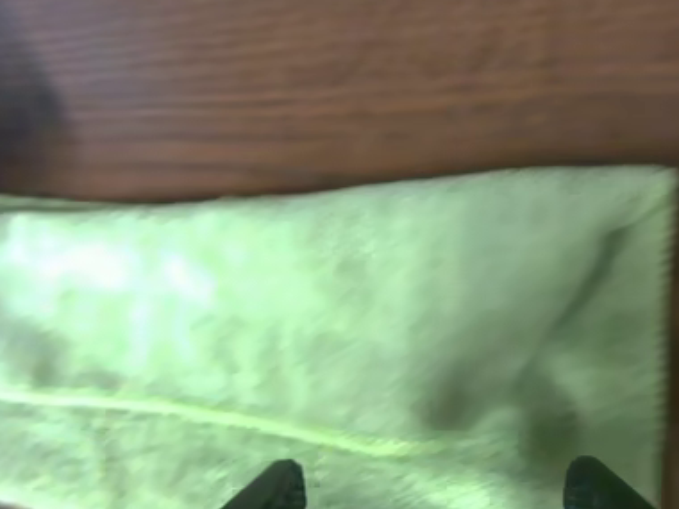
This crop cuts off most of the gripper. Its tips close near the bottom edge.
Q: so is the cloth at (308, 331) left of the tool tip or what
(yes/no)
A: Yes.
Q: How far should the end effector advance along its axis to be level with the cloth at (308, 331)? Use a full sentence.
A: The along-axis distance from the fingertips to the cloth at (308, 331) works out to 7.7 centimeters.
